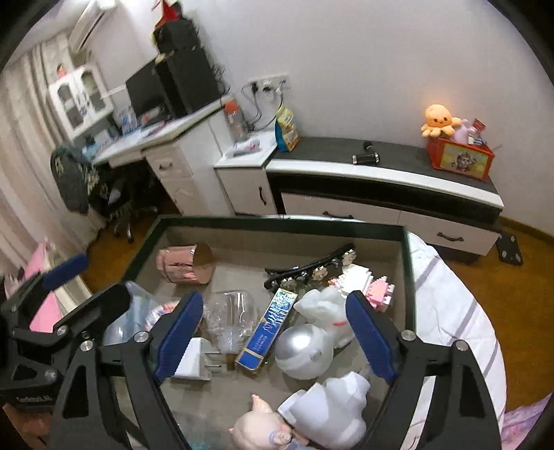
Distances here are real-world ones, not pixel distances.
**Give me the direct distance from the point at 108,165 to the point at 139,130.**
378 mm

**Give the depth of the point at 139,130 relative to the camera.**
1267 mm

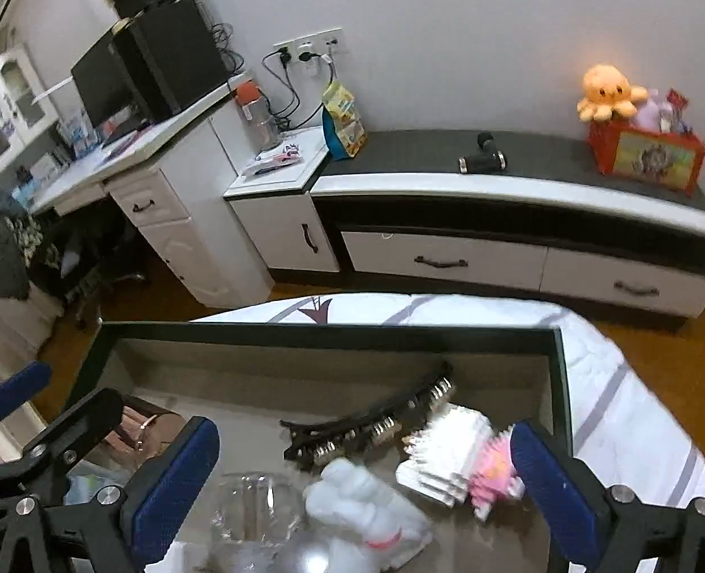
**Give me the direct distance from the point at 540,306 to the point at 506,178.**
681 mm

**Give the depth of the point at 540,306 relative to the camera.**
205 mm

